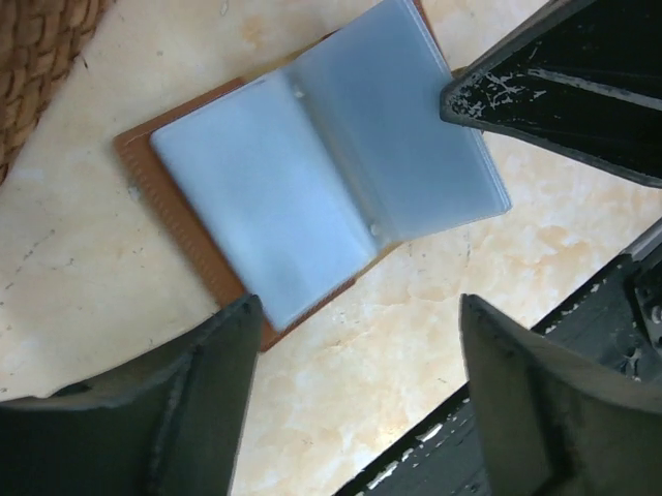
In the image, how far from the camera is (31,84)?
13.8 cm

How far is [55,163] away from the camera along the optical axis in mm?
167

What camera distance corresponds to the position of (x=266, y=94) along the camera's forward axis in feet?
0.616

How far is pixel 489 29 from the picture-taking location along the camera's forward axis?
0.257 metres

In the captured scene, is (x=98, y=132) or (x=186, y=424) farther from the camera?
(x=98, y=132)

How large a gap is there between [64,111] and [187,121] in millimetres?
43

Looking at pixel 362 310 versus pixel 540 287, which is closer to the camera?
pixel 362 310

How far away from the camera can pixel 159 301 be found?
181mm

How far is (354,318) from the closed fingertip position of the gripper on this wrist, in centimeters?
7.1

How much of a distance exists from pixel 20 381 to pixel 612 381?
182 mm

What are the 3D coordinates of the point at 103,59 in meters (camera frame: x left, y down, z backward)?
(0.086, -0.071, -0.173)

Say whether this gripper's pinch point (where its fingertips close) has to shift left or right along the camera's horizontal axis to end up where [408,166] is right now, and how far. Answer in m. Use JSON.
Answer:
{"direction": "right", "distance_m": 0.023}

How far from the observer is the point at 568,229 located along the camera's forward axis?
0.286m

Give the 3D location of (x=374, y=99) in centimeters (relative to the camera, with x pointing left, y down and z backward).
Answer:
(-1.8, -5.9, -17.8)

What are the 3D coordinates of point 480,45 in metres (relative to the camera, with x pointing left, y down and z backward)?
(-0.087, -0.118, -0.253)

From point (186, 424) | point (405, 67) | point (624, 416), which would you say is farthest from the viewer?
point (405, 67)

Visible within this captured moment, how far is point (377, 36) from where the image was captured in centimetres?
16.5

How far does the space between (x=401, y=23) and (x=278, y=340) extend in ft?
0.453

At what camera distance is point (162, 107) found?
0.182 m

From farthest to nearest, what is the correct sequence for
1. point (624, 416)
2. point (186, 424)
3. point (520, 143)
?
point (520, 143), point (186, 424), point (624, 416)

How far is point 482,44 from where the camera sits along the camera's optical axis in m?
0.254

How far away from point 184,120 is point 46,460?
14.4cm

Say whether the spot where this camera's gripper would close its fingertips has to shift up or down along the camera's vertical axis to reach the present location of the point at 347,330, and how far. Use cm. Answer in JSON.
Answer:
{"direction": "down", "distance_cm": 2.0}

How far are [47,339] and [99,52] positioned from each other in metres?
0.108

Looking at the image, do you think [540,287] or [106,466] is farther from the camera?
[540,287]

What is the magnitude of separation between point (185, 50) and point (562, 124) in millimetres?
148

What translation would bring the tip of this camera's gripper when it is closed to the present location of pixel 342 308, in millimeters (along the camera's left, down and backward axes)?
(4, 10, -67)
